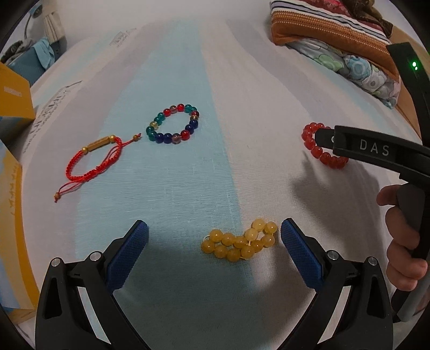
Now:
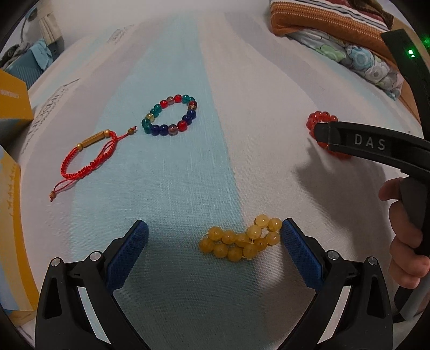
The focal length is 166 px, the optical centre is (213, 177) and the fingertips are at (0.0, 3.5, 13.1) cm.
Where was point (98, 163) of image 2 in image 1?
[104, 168]
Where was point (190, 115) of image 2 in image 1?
[193, 125]
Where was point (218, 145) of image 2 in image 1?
[219, 154]
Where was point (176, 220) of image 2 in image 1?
[179, 223]
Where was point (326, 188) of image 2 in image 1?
[319, 196]
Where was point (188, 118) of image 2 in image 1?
[191, 128]
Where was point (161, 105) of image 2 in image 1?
[165, 113]
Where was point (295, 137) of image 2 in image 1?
[291, 148]
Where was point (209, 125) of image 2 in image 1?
[211, 135]
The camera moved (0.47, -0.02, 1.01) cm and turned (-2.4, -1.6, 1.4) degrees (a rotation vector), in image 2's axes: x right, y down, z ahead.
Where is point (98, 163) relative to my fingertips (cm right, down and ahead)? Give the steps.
Match in image 1: (104, 168)
Lens distortion: too large to triangulate
Depth ≈ 12.8 cm
Right of the camera ≈ -10.9 cm
Down from the camera ≈ -1.2 cm
From the fingertips = (right, down, depth) − fingertips = (-10.9, -1.2, 12.8) − (0.0, 3.5, 13.1) = (-10.9, -4.7, -0.3) cm
Would closing now pinch that exact spot? no
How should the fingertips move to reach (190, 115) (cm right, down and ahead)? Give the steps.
Match in image 1: (193, 125)
Lens distortion: small
Corrected for the turn = (193, 125) rotated by (2.4, 1.6, -1.4) degrees = (196, 118)
Shift in x = 196 − 190 = 6 px, too small to triangulate
Depth ≈ 16.0 cm
Right of the camera ≈ -2.3 cm
Down from the camera ≈ -6.3 cm
From the fingertips = (right, down, depth) − fingertips = (-2.3, -6.3, 16.0) − (0.0, 3.5, 13.1) = (-2.3, -9.8, 2.9) cm
Would closing now pinch that exact spot? no
